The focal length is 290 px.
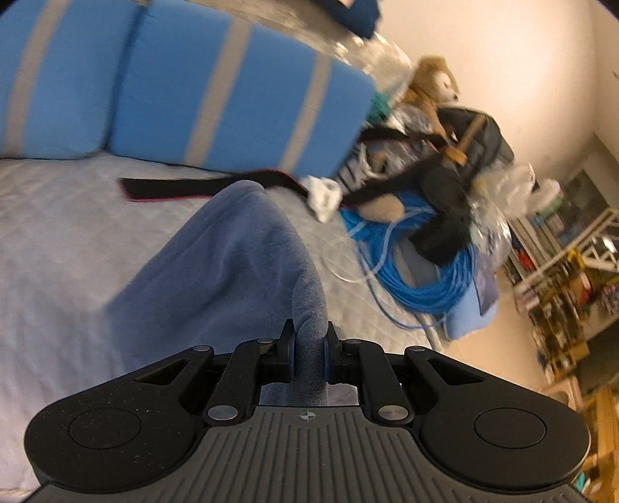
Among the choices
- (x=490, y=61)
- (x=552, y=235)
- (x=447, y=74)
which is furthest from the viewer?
(x=552, y=235)

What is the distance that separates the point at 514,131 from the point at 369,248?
5.680 feet

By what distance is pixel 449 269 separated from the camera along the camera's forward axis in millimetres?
688

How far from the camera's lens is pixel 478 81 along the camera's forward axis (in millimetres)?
1066

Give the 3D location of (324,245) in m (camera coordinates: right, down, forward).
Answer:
(0.034, -0.014, 0.645)

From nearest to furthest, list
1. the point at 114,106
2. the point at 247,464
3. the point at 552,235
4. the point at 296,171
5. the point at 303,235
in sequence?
the point at 247,464 < the point at 114,106 < the point at 303,235 < the point at 296,171 < the point at 552,235

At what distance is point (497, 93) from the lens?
46.52 inches

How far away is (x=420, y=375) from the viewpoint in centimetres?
7.5

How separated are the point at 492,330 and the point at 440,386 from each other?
99.75 inches

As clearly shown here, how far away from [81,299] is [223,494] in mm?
388

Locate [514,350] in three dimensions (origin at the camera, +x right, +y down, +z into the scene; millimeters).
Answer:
(1902, 892, 2067)

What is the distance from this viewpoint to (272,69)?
1.658 ft

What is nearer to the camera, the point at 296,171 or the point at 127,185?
the point at 127,185

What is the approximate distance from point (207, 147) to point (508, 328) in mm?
2873

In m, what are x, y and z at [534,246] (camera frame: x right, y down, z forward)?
(2.920, -0.101, 2.912)

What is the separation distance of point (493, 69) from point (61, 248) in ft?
5.746

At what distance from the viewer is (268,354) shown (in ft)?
0.320

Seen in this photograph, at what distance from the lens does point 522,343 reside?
2.266m

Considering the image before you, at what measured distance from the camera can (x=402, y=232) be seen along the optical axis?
0.747 metres

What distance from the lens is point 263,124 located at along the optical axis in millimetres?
570

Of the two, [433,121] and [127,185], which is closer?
[127,185]

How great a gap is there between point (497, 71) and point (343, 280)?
142.9cm
